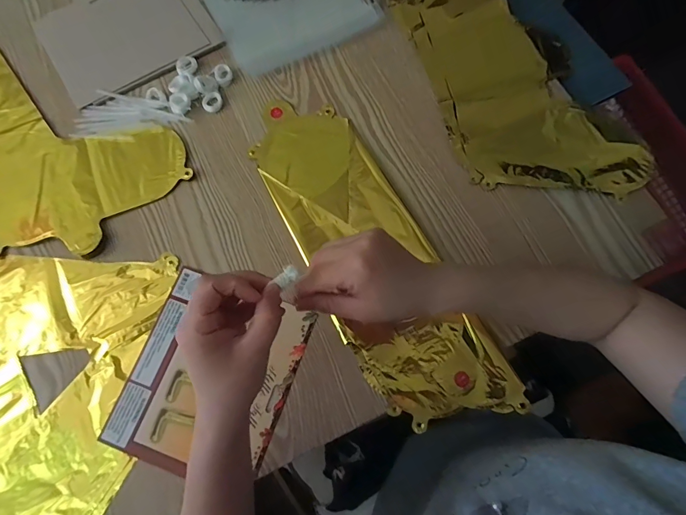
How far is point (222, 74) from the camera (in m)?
0.484
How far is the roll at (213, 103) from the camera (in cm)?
48.1
